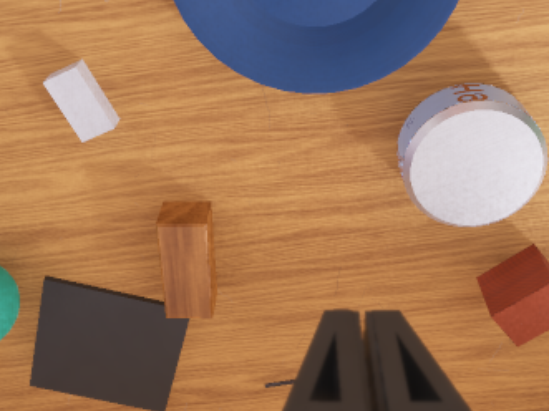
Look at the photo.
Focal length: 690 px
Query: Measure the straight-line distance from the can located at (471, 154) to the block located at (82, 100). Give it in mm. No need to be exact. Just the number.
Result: 232
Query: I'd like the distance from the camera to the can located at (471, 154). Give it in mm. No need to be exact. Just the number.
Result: 395
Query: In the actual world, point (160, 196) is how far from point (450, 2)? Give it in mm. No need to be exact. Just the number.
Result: 221
